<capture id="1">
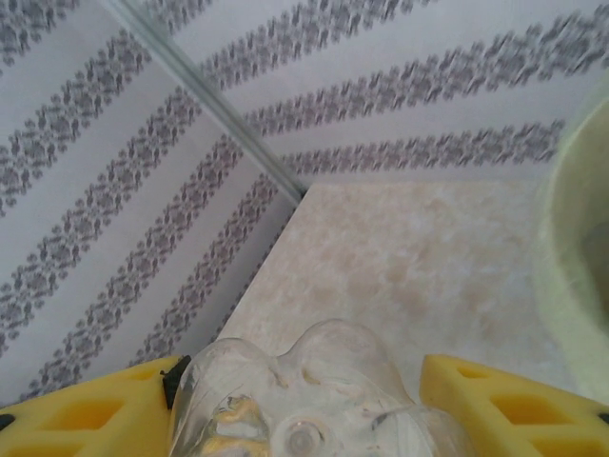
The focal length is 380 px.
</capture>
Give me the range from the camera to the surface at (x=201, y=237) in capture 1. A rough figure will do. 33 inches
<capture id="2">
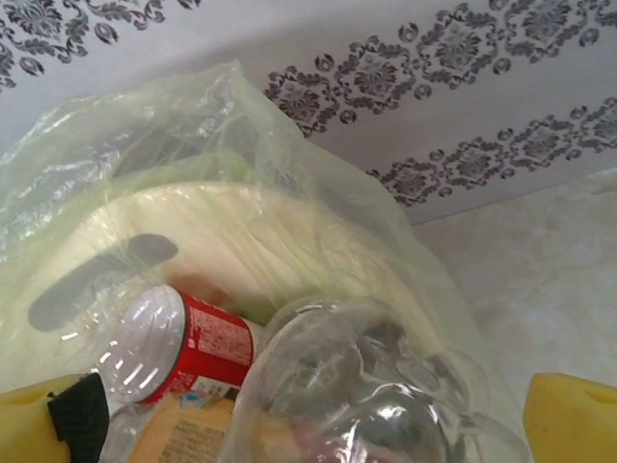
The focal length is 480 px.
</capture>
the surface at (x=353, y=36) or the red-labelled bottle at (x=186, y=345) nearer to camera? the red-labelled bottle at (x=186, y=345)
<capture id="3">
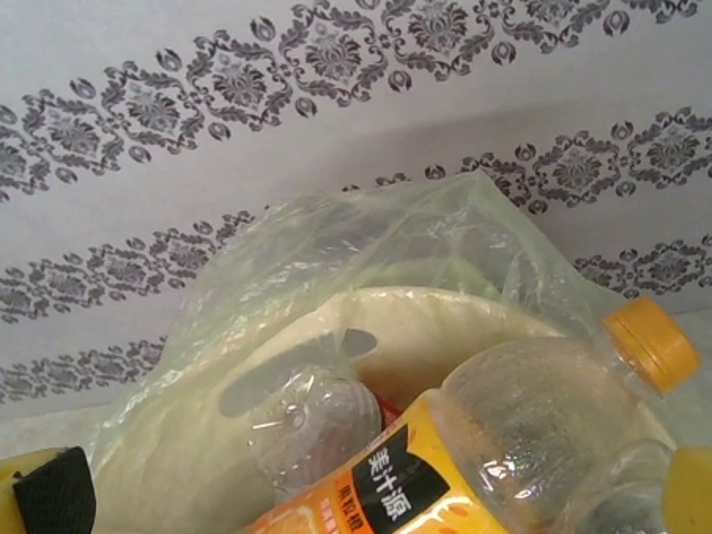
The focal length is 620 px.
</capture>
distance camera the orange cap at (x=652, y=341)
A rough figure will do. 8 inches
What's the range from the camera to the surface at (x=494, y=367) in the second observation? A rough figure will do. 16 inches
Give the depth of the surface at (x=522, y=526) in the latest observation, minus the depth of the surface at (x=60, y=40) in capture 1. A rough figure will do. -17 inches
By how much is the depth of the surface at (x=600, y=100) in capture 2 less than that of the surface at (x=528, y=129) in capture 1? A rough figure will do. 5 inches
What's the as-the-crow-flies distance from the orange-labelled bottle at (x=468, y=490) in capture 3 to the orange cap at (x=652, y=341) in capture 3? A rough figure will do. 3 inches
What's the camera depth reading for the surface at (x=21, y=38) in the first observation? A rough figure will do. 24 inches
